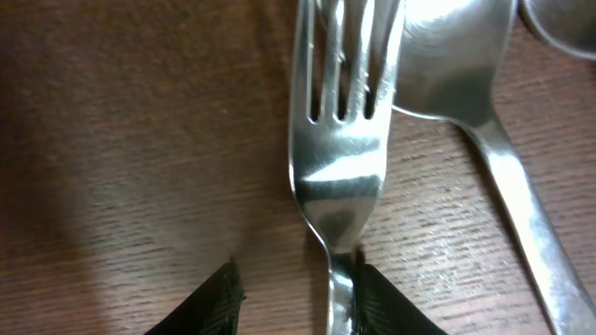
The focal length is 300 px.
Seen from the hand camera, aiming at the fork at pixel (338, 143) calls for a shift up.
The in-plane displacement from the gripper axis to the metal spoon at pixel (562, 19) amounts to 2.6 inches to the right and 2.9 inches up.
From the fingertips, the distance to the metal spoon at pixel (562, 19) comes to 3.9 inches.
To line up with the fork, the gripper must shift right.
